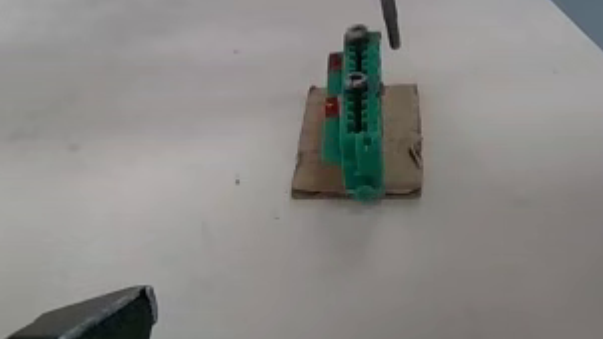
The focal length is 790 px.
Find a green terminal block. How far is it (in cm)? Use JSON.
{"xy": [354, 76], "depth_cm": 17.3}
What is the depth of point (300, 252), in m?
0.156
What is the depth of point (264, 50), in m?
0.210
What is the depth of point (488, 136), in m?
0.180
